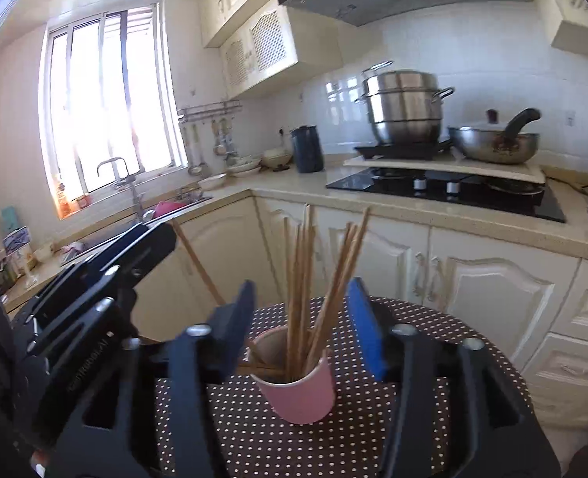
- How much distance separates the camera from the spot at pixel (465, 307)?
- 506 mm
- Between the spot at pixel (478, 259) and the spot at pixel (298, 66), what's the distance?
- 1100 mm
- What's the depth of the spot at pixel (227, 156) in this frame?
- 1543 mm
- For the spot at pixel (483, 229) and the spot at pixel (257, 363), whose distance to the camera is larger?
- the spot at pixel (483, 229)
